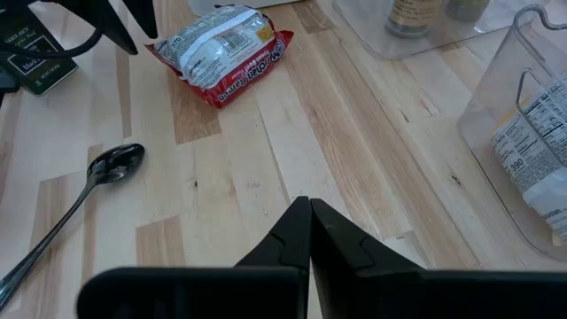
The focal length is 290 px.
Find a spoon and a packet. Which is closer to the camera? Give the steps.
Spoon: pixel (117, 163), depth: about 26.3 cm
Packet: pixel (223, 52), depth: about 29.3 cm
Comparison: 26.3 < 29.3
Closer: spoon
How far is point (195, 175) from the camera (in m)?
0.266
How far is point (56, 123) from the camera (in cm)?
30.4
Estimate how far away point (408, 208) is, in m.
0.242
